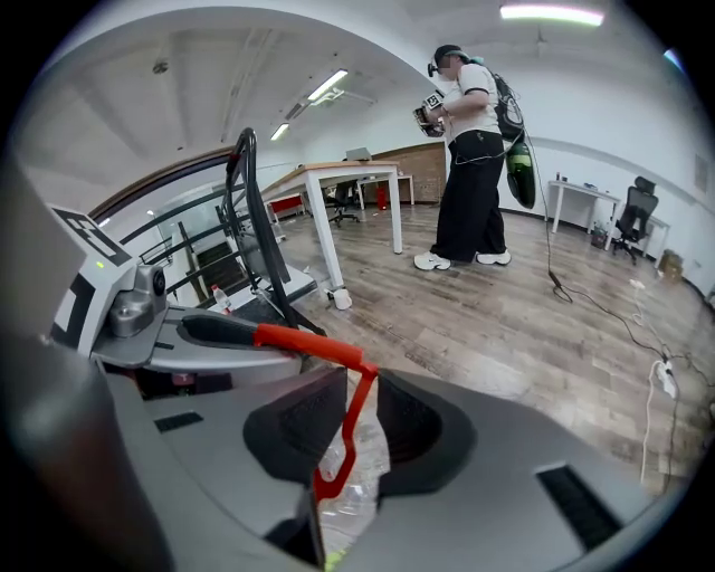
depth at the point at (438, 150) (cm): 284.6
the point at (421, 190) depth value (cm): 366.3
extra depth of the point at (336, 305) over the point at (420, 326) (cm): 19.9
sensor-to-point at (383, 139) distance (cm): 344.7
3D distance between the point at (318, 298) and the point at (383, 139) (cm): 463.2
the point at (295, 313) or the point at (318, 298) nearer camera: point at (295, 313)
